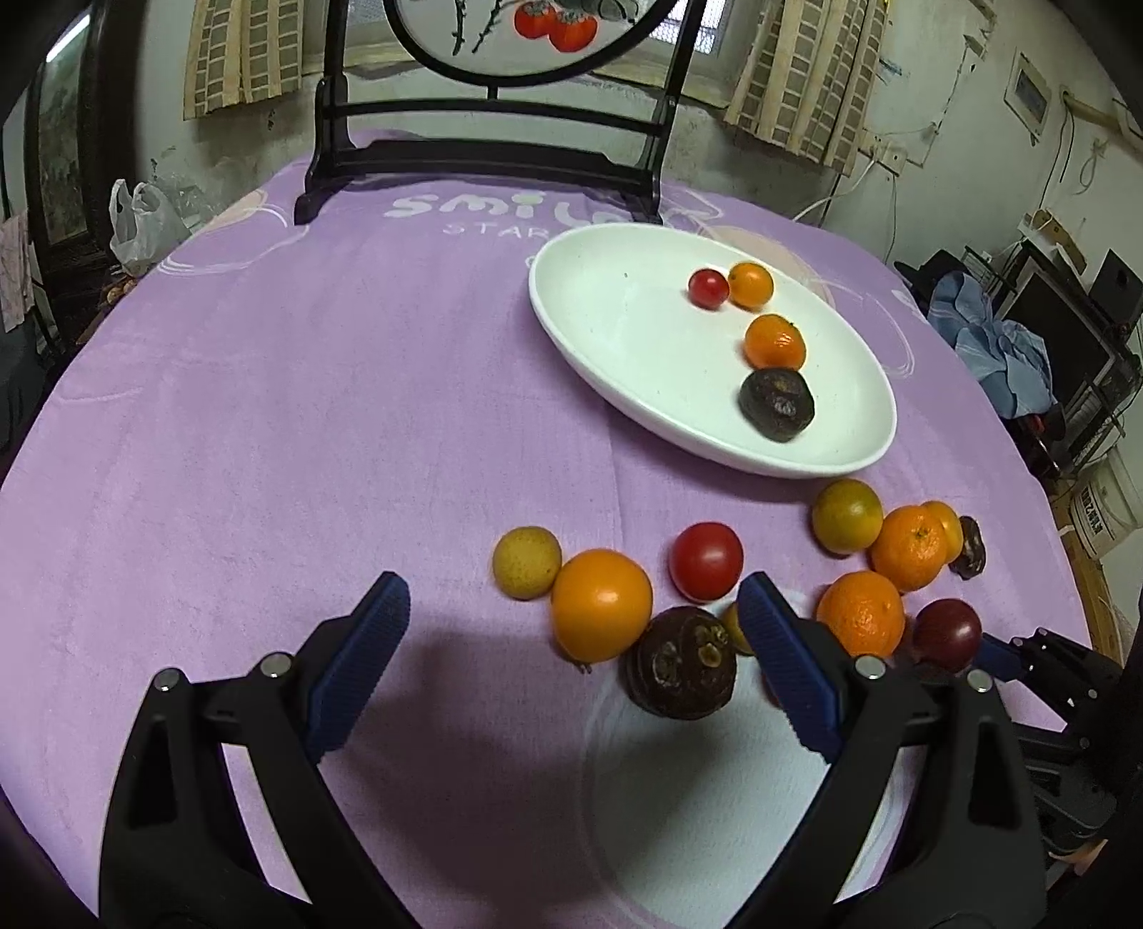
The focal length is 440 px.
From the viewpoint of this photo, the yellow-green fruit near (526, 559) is 0.146 m away.
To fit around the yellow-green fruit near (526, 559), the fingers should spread 0.024 m.
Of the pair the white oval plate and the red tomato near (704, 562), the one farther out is the white oval plate.
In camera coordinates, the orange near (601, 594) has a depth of 0.132 m.
